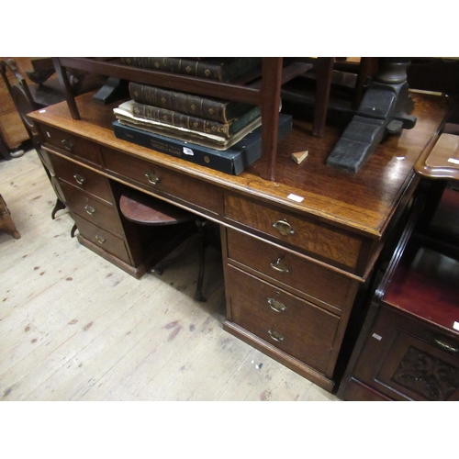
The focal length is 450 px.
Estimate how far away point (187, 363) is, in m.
1.81
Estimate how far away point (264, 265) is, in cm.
150.3
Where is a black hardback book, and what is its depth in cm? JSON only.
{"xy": [205, 153], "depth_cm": 135.6}
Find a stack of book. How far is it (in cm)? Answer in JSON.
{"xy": [194, 115], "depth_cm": 133.6}
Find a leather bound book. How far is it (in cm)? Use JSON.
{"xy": [196, 66], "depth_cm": 124.2}
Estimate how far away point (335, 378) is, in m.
1.67
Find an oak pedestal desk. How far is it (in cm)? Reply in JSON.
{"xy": [257, 221], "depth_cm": 136.1}
